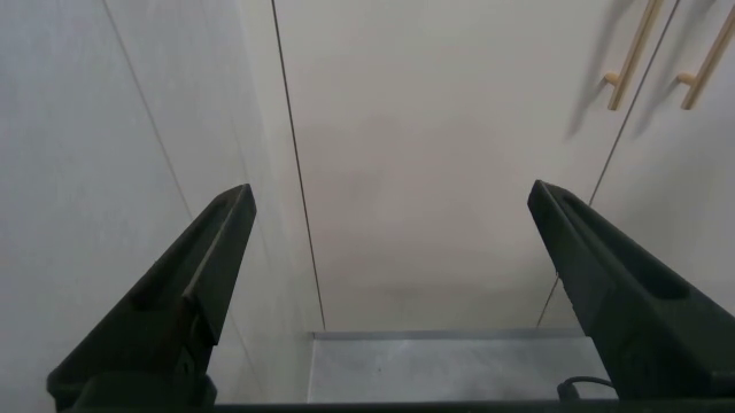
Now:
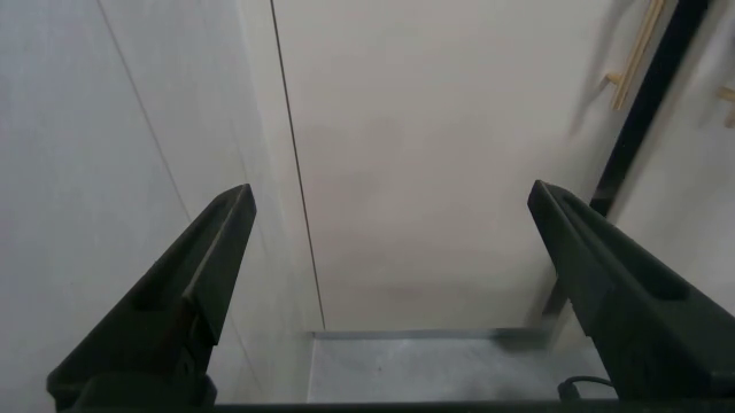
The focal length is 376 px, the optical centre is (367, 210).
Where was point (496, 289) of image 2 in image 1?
[496, 289]
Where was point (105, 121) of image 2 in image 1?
[108, 119]
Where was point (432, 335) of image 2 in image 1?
[432, 336]
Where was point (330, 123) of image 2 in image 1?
[330, 123]
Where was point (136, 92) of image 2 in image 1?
[138, 91]
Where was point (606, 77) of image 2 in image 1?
[605, 77]
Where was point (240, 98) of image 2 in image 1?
[241, 98]
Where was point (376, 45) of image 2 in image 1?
[376, 46]
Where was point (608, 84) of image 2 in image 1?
[606, 84]
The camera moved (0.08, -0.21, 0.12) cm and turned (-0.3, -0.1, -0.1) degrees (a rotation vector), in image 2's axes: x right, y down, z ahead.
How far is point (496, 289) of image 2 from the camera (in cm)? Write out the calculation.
Match in image 1: (496, 289)
Lens distortion: small
With the camera's turn undone = (496, 289) rotated by (0.3, 0.1, 0.1) degrees = (496, 287)
Parallax in y = 287 - 289 = -2 px, too small to triangulate
Depth ≈ 62.5 cm
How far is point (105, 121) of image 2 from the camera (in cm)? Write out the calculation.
Match in image 1: (108, 119)
Lens distortion: small
With the camera's turn undone = (108, 119) rotated by (0.3, 0.1, 0.1) degrees = (109, 117)
Parallax in x = 109 - 105 = 4 px, too small to triangulate
Depth ≈ 15.7 cm
